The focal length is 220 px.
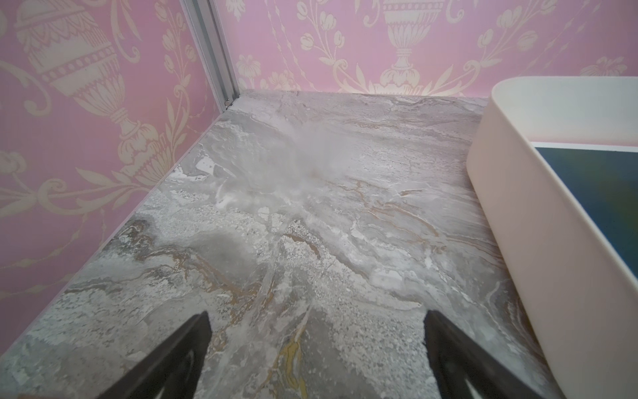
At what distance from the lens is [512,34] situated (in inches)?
12.40

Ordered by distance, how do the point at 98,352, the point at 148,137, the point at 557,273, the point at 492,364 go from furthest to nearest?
the point at 148,137, the point at 98,352, the point at 557,273, the point at 492,364

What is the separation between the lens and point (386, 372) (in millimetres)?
133

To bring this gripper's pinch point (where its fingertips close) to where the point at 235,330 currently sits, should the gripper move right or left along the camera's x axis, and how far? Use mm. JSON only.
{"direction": "left", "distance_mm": 55}

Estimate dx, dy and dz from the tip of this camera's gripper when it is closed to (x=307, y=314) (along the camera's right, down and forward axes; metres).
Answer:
(-0.006, 0.026, 0.060)

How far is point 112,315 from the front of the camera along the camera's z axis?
0.163m

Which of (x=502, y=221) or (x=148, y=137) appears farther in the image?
(x=148, y=137)

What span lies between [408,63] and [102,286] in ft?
1.504

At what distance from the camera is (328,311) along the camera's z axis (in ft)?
0.508

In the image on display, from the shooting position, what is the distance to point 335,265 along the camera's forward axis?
0.176 metres

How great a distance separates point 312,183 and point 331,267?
0.301 ft

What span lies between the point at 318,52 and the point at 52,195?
1.252 ft

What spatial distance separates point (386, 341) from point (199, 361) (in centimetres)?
10.9

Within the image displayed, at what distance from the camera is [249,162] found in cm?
27.0

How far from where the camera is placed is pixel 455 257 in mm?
177

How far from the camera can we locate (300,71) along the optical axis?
0.408 m

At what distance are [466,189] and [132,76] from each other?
1.329ft

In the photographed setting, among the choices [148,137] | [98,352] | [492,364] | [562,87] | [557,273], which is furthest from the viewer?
[148,137]

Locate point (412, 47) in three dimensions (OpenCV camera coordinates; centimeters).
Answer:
(15.1, -21.7, 35.0)

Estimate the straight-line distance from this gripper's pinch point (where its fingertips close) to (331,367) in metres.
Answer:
0.063

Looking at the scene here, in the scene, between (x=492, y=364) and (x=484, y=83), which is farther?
(x=484, y=83)

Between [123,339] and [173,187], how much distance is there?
0.142 m

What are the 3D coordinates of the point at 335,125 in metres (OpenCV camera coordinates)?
(0.026, -0.091, 0.311)

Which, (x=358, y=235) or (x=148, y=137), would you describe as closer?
(x=358, y=235)

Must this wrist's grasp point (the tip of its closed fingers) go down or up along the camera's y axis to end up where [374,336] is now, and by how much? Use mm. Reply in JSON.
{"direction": "down", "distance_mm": 34}

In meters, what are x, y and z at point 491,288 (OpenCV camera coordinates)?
(0.126, 0.062, 0.160)

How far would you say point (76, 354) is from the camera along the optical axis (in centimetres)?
14.7
